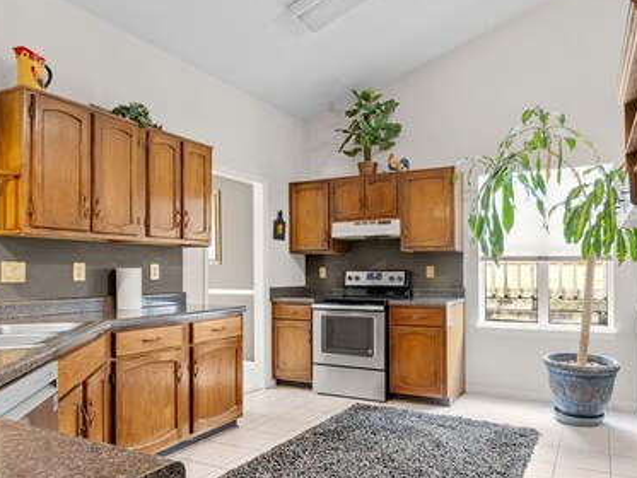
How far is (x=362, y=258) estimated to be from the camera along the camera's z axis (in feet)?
16.2

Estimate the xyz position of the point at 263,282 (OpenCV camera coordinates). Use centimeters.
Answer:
(-50, 44, 472)

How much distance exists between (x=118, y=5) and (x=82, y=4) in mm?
194

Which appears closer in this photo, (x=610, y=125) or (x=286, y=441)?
(x=286, y=441)

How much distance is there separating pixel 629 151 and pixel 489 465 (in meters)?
1.88

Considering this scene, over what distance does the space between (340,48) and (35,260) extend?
2830 mm

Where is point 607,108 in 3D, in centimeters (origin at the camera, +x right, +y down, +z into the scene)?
(245, -111, 378)

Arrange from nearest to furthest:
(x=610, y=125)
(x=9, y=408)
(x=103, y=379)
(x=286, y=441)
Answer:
(x=9, y=408) < (x=103, y=379) < (x=286, y=441) < (x=610, y=125)

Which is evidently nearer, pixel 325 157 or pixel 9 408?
pixel 9 408

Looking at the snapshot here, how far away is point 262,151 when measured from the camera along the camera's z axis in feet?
15.4

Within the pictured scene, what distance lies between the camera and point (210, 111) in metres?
4.12

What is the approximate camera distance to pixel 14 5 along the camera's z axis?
9.70 ft

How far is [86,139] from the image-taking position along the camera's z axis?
289cm

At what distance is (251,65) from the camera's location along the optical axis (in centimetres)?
416

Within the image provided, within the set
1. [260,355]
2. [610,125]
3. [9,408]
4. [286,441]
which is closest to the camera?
[9,408]

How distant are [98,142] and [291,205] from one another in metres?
2.33

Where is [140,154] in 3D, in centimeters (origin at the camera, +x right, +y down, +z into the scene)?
(-108, -52, 322)

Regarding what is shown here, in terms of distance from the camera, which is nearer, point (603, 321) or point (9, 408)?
point (9, 408)

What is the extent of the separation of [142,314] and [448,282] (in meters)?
2.73

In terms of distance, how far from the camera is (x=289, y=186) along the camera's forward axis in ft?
16.6

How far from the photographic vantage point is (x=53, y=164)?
9.00ft

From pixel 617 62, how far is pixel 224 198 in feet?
13.5

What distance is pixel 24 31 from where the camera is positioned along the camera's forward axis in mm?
2992
